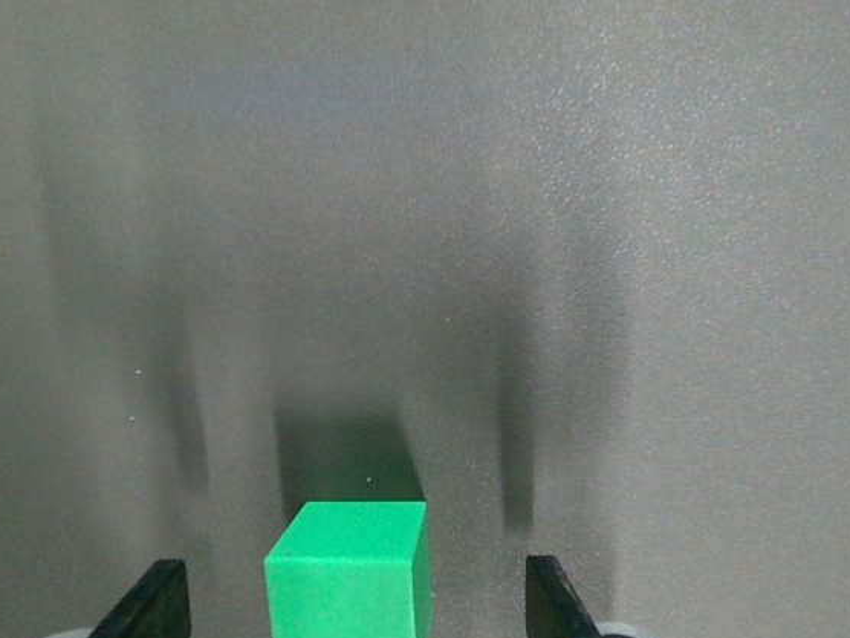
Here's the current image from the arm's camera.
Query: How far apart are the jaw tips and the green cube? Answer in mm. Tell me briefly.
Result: That's about 34 millimeters.
